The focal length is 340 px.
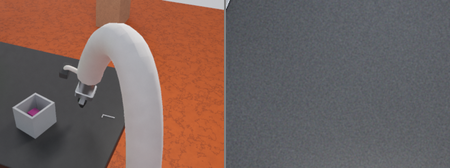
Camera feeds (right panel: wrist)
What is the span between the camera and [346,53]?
24.0 centimetres

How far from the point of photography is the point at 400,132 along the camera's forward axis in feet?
0.796

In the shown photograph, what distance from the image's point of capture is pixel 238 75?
0.209m

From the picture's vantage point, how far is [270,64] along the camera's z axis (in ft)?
0.715

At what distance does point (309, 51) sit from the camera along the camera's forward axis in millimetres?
230

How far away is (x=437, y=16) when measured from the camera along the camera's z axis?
0.904ft

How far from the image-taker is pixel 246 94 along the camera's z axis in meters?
0.208

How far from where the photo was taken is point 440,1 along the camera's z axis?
279 mm
